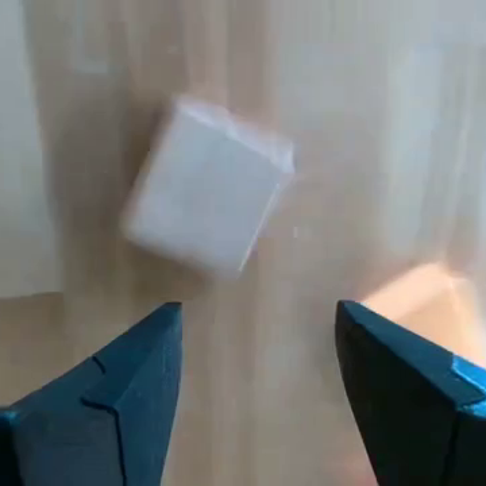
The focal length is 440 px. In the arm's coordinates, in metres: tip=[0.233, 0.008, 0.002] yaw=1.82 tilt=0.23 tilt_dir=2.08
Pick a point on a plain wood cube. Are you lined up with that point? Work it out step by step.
Plain wood cube: pixel (216, 174)
Where the gripper would land: (246, 291)
Gap right in the picture: about -0.008 m
Gap up in the picture: about 0.034 m
Picture right, in the arm's axes = (cos(yaw), sin(yaw)) = (cos(1.82), sin(1.82)) = (-0.247, 0.969)
Picture up, in the arm's axes = (-sin(yaw), cos(yaw)) = (-0.969, -0.247)
Move = gap right * picture right + gap up * picture up = -0.008 * (-0.247, 0.969) + 0.034 * (-0.969, -0.247) = (-0.031, -0.016) m
Goal = tip + move = (0.233, 0.008) + (-0.031, -0.016) = (0.202, -0.008) m
Distance to move = sqrt((-0.031)^2 + (-0.016)^2) = 0.035 m
Lined up (within 0.02 m)? 0.035 >= 0.02, so no
